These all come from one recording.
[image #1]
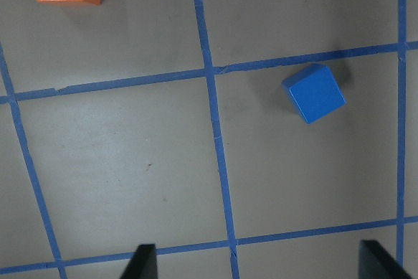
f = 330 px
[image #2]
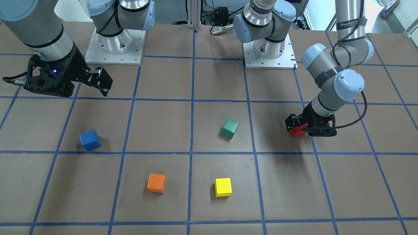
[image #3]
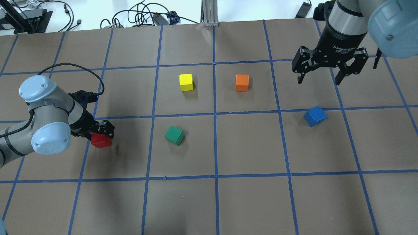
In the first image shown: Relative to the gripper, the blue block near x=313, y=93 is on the right.
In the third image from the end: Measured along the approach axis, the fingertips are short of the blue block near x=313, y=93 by 21.5 centimetres.
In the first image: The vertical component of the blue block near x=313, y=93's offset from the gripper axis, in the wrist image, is 7.3 centimetres up.
